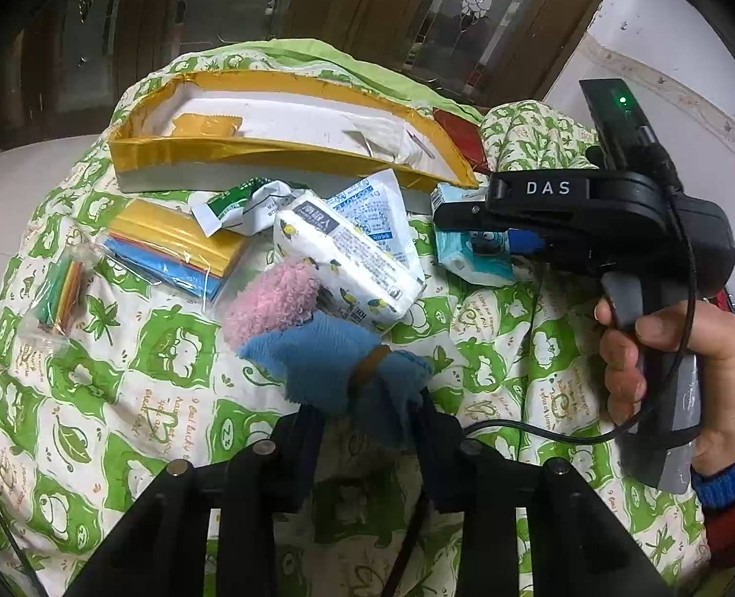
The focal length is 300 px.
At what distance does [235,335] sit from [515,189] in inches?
5.30

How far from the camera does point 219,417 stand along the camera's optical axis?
0.111 metres

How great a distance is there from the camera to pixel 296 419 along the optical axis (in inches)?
3.53

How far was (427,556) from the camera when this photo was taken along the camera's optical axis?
8.8cm

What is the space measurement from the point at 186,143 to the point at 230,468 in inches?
6.91

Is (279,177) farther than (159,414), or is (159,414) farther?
(279,177)

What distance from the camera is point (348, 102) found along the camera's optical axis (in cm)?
31.0

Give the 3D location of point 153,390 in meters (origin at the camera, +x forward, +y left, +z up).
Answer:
(0.105, 0.098, -0.041)

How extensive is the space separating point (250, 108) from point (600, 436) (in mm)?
414

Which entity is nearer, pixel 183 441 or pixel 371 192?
pixel 183 441

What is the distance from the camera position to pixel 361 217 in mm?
170

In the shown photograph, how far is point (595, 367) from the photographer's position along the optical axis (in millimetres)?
139

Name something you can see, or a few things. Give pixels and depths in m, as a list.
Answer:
- pink fluffy cloth (271, 301): 0.106 m
- blue cloth (330, 364): 0.099 m
- lemon-print tissue pack (349, 262): 0.125 m

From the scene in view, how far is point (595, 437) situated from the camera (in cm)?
11.3

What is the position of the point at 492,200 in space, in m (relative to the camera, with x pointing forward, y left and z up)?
(0.128, -0.059, 0.047)

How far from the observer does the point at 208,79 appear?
0.231 meters

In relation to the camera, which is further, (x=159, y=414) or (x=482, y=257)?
(x=482, y=257)

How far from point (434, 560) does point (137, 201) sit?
0.241 metres
